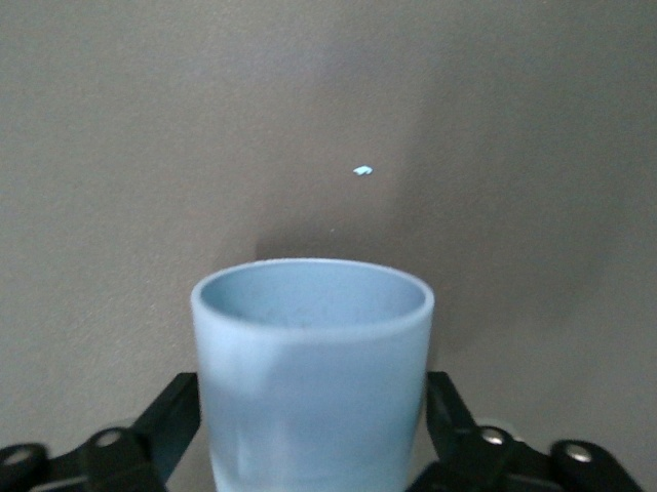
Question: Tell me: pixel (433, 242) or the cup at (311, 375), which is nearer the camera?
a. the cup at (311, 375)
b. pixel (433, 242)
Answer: a.

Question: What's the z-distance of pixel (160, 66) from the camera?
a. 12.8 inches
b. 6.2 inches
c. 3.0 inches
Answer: b.

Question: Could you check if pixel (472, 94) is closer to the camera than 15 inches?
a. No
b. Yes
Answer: b.

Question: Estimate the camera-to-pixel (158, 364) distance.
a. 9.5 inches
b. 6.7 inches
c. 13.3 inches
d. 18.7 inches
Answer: b.

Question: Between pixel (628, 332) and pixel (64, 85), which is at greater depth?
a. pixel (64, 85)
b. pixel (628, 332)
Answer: b.

